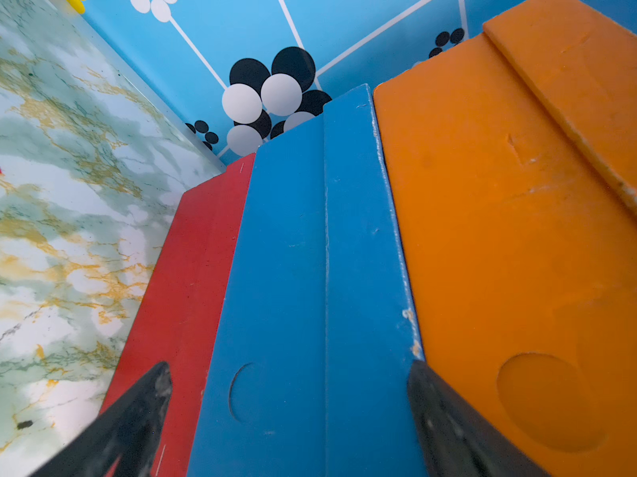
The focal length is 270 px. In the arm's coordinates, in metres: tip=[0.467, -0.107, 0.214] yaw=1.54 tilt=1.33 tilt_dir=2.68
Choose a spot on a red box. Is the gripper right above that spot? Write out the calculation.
Red box: pixel (191, 268)
Spot straight below the gripper: (32, 399)
Gap right in the picture ≈ 0.056 m
Gap up in the picture ≈ 0.098 m
Picture right, in the arm's axes = (cos(yaw), sin(yaw)) = (cos(1.54), sin(1.54)) = (0.031, 1.000)
Picture up, in the arm's axes = (-sin(yaw), cos(yaw)) = (-1.000, 0.031)
Move = gap right * picture right + gap up * picture up = 0.056 * (0.031, 1.000) + 0.098 * (-1.000, 0.031) = (-0.096, 0.059) m
New position = tip + move = (0.467, -0.107) + (-0.096, 0.059) = (0.371, -0.048) m
Length of the move = sqrt((-0.096)^2 + 0.059^2) = 0.113 m
Lined up (within 0.02 m)? 0.113 >= 0.02, so no
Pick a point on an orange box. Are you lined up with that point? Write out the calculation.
Orange box: pixel (510, 227)
Spot straight below the gripper: (32, 399)
Gap right in the picture ≈ 0.045 m
Gap up in the picture ≈ 0.053 m
Picture right, in the arm's axes = (cos(yaw), sin(yaw)) = (cos(1.54), sin(1.54)) = (0.031, 1.000)
Picture up, in the arm's axes = (-sin(yaw), cos(yaw)) = (-1.000, 0.031)
Move = gap right * picture right + gap up * picture up = 0.045 * (0.031, 1.000) + 0.053 * (-1.000, 0.031) = (-0.052, 0.047) m
New position = tip + move = (0.467, -0.107) + (-0.052, 0.047) = (0.415, -0.060) m
Length of the move = sqrt((-0.052)^2 + 0.047^2) = 0.070 m
Lined up (within 0.02 m)? 0.070 >= 0.02, so no
